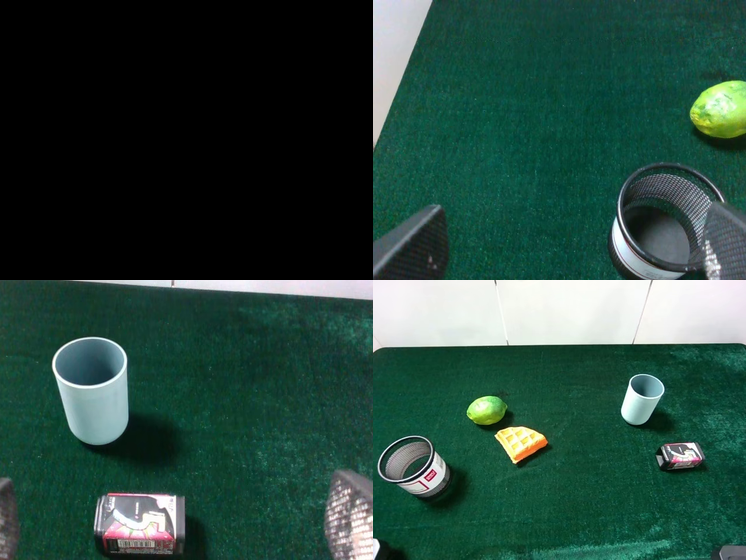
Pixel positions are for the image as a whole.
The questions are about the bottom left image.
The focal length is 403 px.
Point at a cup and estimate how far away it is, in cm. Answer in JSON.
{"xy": [92, 399], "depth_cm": 38.0}
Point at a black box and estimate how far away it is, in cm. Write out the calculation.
Location: (139, 522)
Opposite edges: (94, 524), (184, 524)
Span in pixels = 184 - 94 = 90 px
Actual span ≈ 7.8 cm
Depth = focal length * actual span / span in pixels = 403 * 7.8 / 90 = 34.9 cm
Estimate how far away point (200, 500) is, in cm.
40.8
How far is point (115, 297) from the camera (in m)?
0.643
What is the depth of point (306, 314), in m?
0.615
